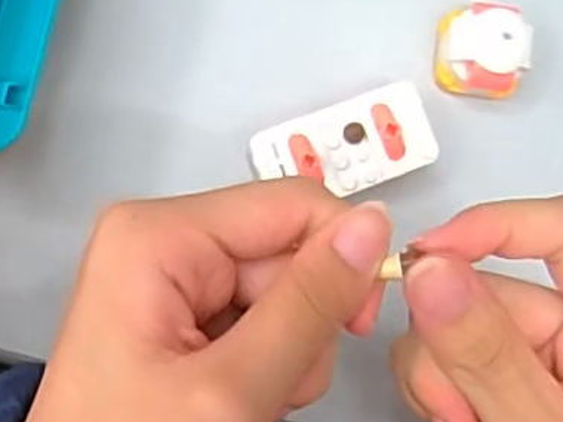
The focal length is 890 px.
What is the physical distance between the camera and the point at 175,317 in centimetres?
20.7

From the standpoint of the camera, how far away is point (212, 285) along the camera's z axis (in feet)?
0.703

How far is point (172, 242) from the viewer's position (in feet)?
0.680

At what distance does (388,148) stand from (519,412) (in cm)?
12.3

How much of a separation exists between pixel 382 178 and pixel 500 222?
0.100 meters

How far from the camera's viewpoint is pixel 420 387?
23.3cm

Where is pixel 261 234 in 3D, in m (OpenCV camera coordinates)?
(-0.005, 0.006, 0.217)

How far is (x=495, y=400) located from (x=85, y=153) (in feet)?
0.583

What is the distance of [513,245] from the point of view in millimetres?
225

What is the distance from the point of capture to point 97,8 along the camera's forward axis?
1.071 ft

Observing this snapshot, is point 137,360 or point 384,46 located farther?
point 384,46

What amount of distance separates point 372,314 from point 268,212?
0.122ft

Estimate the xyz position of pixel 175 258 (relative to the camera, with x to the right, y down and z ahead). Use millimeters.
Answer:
(-24, 11, 207)

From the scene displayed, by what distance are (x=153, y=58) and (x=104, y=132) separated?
3.3 centimetres

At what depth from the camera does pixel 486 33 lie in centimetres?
31.9

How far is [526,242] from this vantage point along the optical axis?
8.86 inches

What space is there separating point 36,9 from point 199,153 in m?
0.089

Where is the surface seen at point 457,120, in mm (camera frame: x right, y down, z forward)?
(68, -35, 343)

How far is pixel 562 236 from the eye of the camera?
22.5cm
